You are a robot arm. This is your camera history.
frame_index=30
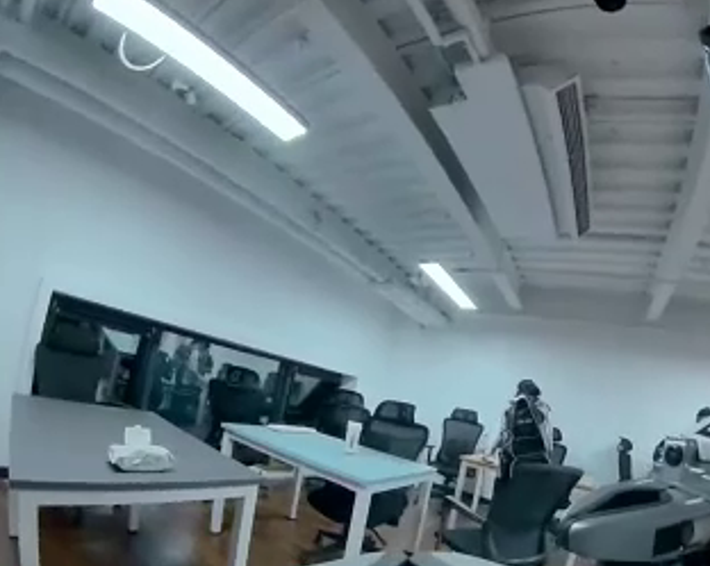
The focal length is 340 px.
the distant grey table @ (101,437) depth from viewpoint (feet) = 3.5
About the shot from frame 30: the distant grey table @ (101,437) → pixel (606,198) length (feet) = 11.0
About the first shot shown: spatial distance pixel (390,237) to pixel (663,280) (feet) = 9.1
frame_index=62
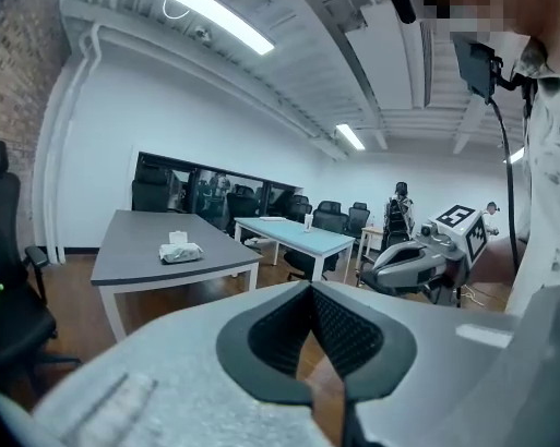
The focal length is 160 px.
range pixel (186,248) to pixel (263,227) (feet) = 3.4
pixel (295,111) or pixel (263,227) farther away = pixel (295,111)
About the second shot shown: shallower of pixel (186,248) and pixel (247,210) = pixel (186,248)
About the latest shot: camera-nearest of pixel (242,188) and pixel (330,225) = pixel (330,225)
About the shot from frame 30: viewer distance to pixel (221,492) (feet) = 3.1
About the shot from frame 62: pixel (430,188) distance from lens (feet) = 8.5
